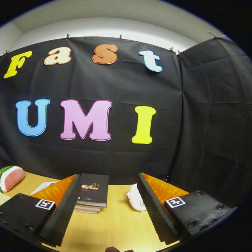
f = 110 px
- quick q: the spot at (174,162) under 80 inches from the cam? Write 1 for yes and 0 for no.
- 1
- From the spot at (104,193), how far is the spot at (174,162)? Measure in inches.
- 30.7 inches.
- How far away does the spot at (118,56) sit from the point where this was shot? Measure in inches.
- 30.6 inches.
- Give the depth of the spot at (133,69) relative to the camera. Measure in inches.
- 32.0 inches.
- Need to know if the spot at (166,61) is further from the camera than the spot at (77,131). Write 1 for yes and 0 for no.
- 1
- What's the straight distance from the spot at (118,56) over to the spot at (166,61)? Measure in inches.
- 18.5 inches.
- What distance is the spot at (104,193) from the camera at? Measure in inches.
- 16.5 inches.
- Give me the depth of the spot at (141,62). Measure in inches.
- 32.5 inches.
